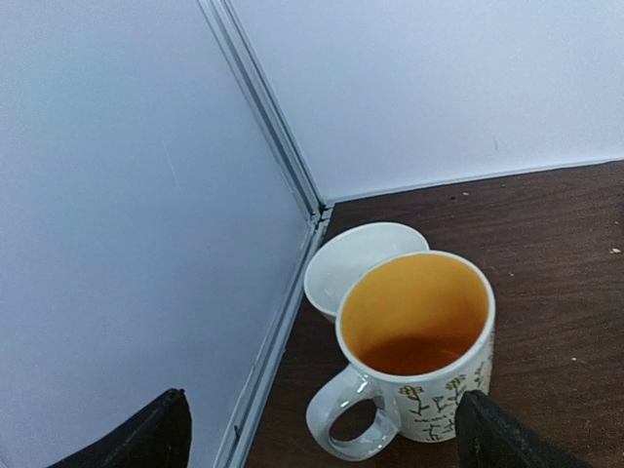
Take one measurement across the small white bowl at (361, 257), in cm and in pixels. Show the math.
True size ≈ 11.5 cm
Edge pixels: (307, 299), (405, 225)
Size in pixels = √((405 − 307)² + (299 − 225)²) = 123 px
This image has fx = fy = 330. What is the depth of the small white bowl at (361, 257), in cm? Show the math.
Depth = focal length × true size ÷ size in pixels = 330 × 11.5 ÷ 123 = 30.9 cm
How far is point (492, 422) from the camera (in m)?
0.070
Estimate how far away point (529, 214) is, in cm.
34.0
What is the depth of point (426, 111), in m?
0.419
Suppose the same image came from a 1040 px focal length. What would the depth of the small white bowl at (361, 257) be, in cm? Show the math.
Depth = focal length × true size ÷ size in pixels = 1040 × 11.5 ÷ 123 = 97.2 cm
